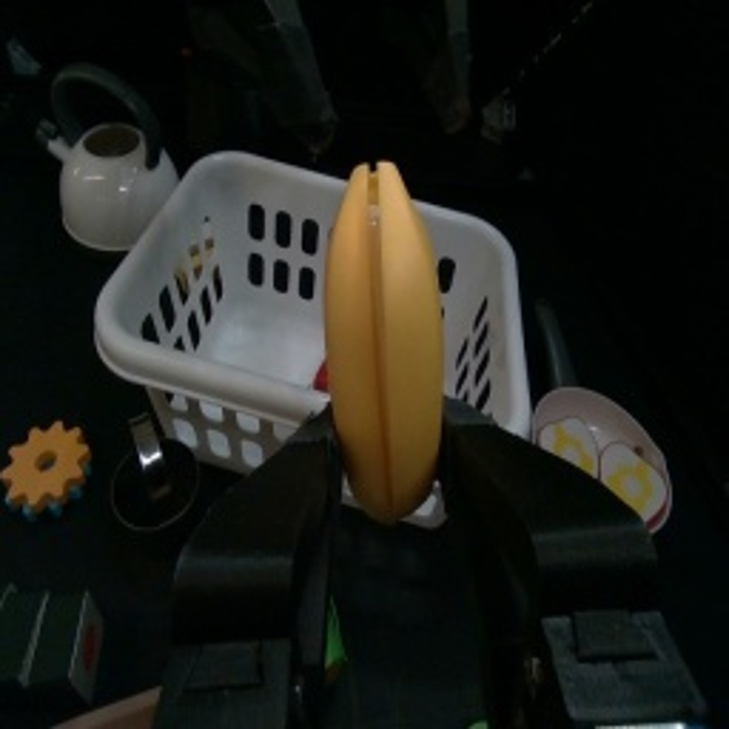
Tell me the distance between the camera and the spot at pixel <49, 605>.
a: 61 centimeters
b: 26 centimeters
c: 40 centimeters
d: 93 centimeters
b: 26 centimeters
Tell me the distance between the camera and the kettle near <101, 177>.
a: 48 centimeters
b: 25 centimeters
a: 48 centimeters
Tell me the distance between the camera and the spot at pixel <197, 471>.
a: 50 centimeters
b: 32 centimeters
b: 32 centimeters
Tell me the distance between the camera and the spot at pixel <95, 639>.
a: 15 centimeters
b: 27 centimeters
b: 27 centimeters
